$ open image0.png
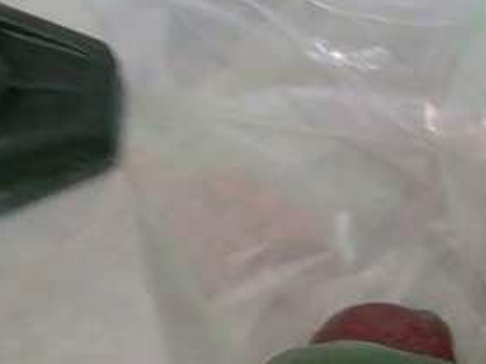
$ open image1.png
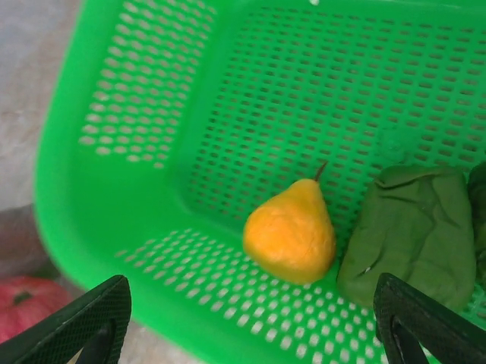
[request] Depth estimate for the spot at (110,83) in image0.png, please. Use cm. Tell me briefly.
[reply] About 9.6 centimetres.
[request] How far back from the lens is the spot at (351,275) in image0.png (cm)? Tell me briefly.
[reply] 43.2 centimetres from the camera.
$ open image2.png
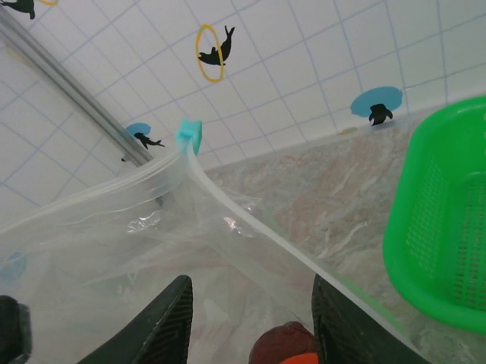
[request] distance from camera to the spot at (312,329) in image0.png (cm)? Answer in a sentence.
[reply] It's about 41.5 centimetres away.
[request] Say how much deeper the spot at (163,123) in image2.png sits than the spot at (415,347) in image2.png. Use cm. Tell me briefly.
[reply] Just about 40.0 centimetres.
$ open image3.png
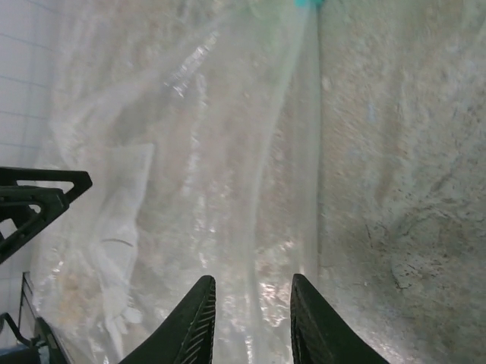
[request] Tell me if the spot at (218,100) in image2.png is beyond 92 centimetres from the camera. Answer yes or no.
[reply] No
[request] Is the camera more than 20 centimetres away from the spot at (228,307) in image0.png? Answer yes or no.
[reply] Yes
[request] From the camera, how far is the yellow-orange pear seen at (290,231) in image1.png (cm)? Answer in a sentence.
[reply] That's 16.2 centimetres.
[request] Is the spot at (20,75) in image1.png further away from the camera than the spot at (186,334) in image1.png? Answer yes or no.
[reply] Yes
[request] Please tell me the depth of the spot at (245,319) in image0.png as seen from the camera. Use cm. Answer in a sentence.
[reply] I'd estimate 44.4 centimetres.
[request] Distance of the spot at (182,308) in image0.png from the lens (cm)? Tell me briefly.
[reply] 47.9 centimetres or so.
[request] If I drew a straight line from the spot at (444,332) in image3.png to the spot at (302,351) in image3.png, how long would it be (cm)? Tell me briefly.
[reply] roughly 4.3 centimetres
